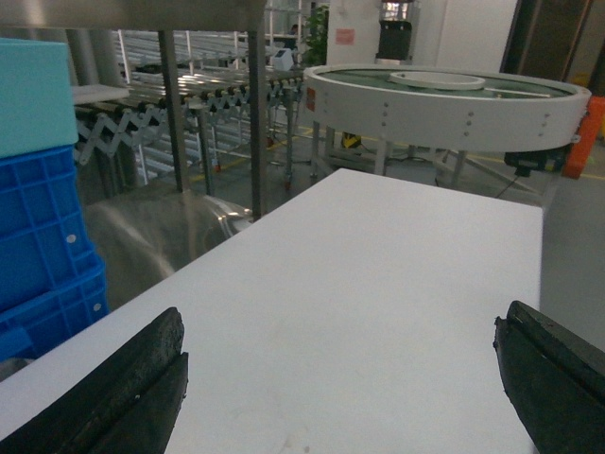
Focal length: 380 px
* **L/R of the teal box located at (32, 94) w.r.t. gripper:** Left
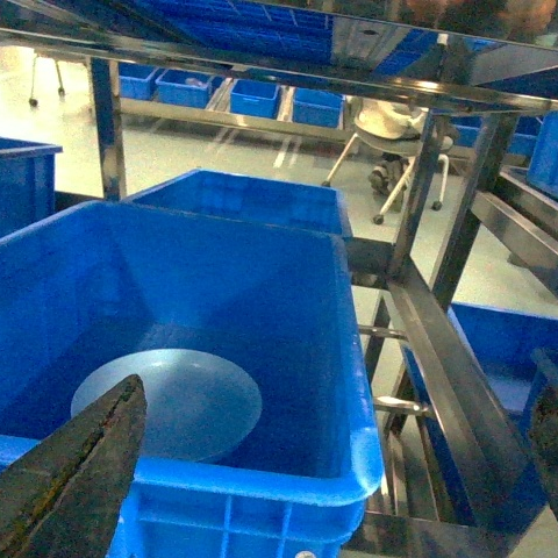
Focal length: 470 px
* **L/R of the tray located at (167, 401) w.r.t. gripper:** Left
